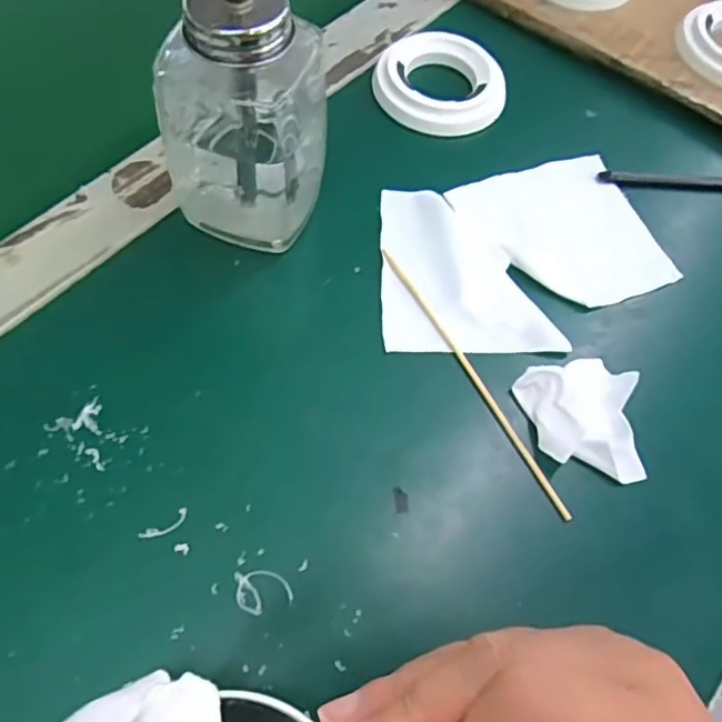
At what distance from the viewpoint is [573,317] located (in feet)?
0.994

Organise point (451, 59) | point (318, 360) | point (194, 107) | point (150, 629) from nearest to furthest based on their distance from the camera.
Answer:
point (150, 629) < point (194, 107) < point (318, 360) < point (451, 59)

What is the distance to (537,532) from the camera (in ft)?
0.839

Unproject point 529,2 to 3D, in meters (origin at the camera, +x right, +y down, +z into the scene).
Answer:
(0.103, -0.220, 0.396)

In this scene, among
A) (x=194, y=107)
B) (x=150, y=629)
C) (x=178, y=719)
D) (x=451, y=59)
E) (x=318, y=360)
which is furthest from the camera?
(x=451, y=59)

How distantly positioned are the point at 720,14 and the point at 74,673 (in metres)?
0.474

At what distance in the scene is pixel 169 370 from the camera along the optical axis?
0.275 metres

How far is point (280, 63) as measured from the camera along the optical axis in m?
0.258

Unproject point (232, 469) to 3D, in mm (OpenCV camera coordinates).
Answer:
(-51, 43, 257)

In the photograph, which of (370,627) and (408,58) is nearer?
(370,627)

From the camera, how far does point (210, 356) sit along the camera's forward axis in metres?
0.280

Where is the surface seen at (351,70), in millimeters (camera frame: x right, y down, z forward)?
(-5, -168, 373)

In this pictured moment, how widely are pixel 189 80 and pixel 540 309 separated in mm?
179

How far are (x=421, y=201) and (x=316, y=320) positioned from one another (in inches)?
3.39

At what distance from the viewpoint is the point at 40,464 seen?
0.251 m

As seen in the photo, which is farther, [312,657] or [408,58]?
[408,58]

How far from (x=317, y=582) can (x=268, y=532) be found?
0.026m

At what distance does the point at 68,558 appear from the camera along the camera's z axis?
9.30 inches

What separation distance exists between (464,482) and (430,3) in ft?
1.023

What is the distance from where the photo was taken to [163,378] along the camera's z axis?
273 mm

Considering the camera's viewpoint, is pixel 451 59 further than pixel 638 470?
Yes

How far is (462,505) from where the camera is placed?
25.7cm

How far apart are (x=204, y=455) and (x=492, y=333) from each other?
13.6cm
